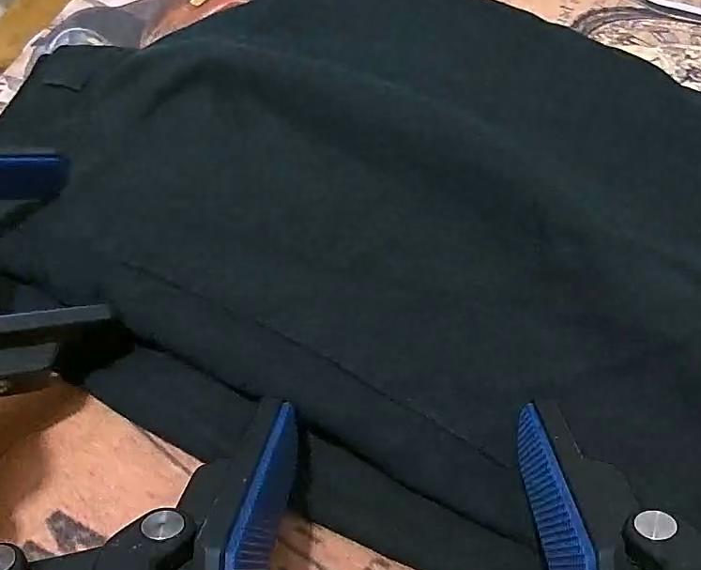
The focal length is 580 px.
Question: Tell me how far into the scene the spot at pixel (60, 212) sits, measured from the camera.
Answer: about 0.183 m

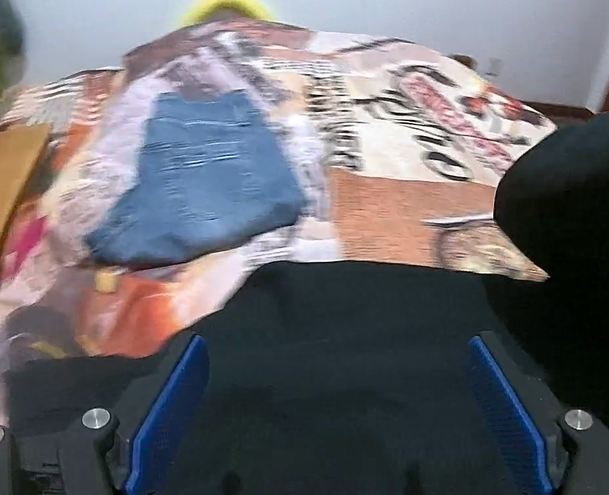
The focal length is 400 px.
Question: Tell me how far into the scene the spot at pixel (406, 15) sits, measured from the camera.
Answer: about 1.479 m

